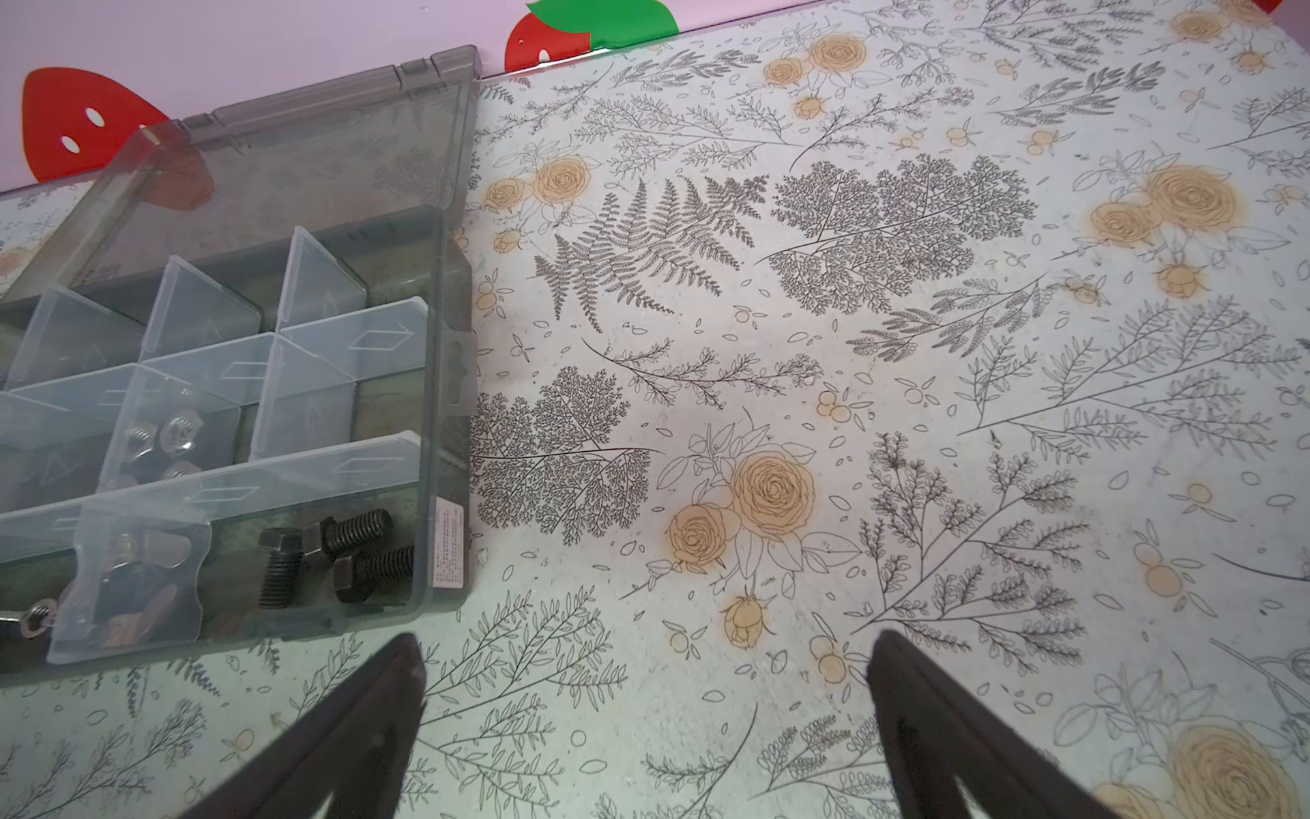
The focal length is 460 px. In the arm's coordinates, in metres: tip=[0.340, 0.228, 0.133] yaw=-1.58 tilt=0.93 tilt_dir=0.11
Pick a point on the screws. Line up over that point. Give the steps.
Screws: pixel (353, 581)
Where the gripper would land: (684, 646)
Gap right in the picture ≈ -0.146 m
Gap up in the picture ≈ 0.026 m
Picture right, in the arm's axes = (cos(yaw), sin(yaw)) = (cos(-1.58), sin(-1.58)) = (-0.009, -1.000)
Picture up, in the arm's axes = (-sin(yaw), cos(yaw)) = (1.000, -0.009)
Move = gap right × picture right + gap up × picture up = -0.146 × (-0.009, -1.000) + 0.026 × (1.000, -0.009) = (0.027, 0.146) m
Goal = tip + move = (0.340, 0.228) + (0.027, 0.146) = (0.367, 0.374) m
Length of the move = √(0.027² + 0.146²) = 0.148 m
Lined up before moving (within 0.02 m)? 0.148 ≥ 0.02, so no
